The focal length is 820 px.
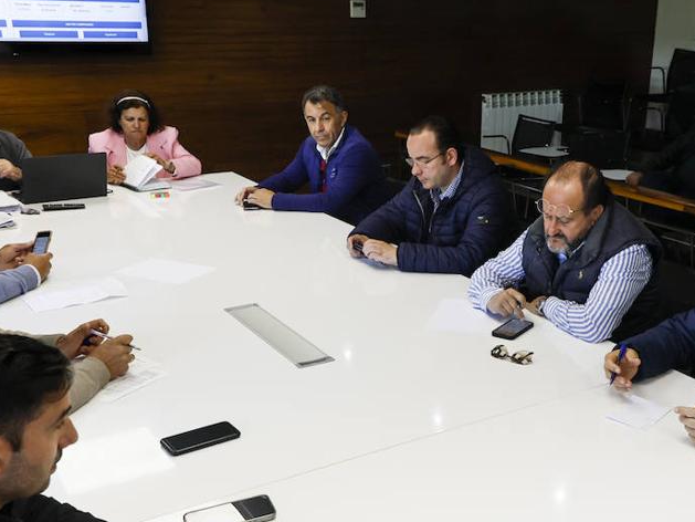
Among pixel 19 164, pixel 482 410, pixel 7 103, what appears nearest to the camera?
pixel 482 410

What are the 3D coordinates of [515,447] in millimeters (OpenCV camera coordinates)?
(386, 428, 1836)

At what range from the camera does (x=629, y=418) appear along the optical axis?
6.38 feet

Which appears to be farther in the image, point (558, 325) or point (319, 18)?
point (319, 18)

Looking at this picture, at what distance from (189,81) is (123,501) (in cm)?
532

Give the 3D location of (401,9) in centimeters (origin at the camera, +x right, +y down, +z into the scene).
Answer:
(49, -221, 742)

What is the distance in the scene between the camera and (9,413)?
1.13m

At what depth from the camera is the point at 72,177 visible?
14.5 feet

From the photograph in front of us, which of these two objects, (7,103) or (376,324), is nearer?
(376,324)

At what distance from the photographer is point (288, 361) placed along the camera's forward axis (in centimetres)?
235

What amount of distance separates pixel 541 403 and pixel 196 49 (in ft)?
17.1

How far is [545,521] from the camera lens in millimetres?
1551

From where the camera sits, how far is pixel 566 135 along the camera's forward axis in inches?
297

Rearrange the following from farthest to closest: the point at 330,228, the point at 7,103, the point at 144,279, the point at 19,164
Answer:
the point at 7,103
the point at 19,164
the point at 330,228
the point at 144,279

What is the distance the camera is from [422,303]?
2836 millimetres

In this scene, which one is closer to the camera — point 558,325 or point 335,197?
point 558,325

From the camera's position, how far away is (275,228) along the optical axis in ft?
12.7

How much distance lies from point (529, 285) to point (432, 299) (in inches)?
14.2

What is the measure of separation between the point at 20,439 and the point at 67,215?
10.2ft

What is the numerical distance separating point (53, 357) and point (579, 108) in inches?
300

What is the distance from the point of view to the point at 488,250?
334 cm

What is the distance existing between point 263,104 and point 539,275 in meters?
4.52

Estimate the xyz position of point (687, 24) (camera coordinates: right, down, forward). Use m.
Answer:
(3.58, -2.47, 8.58)
